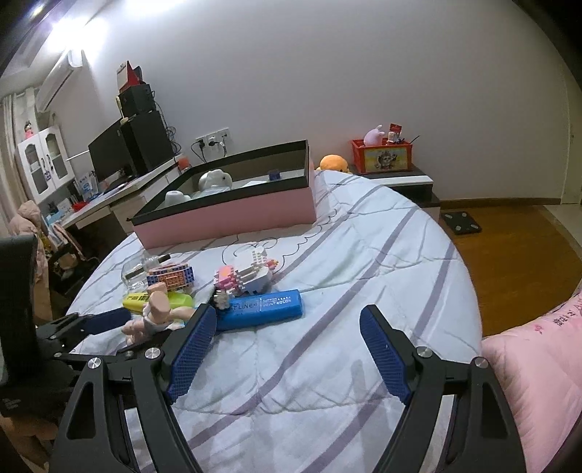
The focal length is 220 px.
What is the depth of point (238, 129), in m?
1.220
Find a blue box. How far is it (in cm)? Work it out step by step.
Location: (262, 309)
Edge pixels: (255, 295), (261, 325)
Size in pixels = sqrt((261 - 255)^2 + (325 - 295)^2) = 31 px
Physical size ≈ 2.4 cm
Distance from the camera = focal length * physical size / size in pixels = 220 * 2.4 / 31 = 17.0 cm
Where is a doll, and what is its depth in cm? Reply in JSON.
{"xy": [156, 313], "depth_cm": 12.6}
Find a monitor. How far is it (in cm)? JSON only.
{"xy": [109, 153], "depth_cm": 114.8}
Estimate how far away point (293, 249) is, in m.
0.227
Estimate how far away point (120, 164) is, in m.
1.202
